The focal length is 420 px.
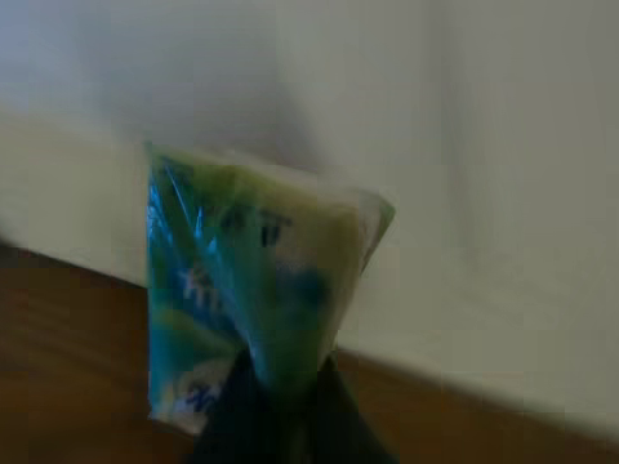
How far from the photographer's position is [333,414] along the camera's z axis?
0.07m

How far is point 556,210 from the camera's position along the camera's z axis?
0.25 metres

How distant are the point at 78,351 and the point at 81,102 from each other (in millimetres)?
143

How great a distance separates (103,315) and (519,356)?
318 millimetres

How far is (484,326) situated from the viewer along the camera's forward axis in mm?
325

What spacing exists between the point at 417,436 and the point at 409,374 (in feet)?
0.16

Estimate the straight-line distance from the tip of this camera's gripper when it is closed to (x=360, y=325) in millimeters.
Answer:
236

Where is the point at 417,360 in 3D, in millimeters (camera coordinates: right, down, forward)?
(88, 106, 354)

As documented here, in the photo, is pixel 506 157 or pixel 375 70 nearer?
pixel 375 70

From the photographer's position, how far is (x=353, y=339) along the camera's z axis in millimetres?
333

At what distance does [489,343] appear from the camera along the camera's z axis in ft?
1.12

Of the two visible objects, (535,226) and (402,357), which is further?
(402,357)

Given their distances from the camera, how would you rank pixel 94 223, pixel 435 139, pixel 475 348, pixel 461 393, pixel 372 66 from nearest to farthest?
pixel 372 66 → pixel 435 139 → pixel 94 223 → pixel 475 348 → pixel 461 393

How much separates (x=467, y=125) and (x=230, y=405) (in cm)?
19.5

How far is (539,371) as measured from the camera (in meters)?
0.37

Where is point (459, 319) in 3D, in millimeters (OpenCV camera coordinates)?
(110, 64, 319)

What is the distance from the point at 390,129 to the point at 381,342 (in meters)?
0.18

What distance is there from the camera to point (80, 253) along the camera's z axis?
258 mm

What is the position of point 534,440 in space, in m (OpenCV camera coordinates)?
(0.205, 0.191, 0.401)

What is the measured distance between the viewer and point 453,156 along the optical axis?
228 mm

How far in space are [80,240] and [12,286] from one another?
0.05 meters

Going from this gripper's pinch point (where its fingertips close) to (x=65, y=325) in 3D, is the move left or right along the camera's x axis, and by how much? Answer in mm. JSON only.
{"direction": "left", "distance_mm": 138}

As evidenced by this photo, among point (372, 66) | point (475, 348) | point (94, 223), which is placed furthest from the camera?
point (475, 348)

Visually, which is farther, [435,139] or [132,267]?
[132,267]

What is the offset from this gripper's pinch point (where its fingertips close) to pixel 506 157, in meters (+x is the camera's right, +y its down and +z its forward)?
(0.111, -0.073, 0.134)

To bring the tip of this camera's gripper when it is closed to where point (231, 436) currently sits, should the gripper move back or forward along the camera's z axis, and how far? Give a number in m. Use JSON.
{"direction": "back", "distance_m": 0.037}

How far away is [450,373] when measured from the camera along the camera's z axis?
14.46 inches
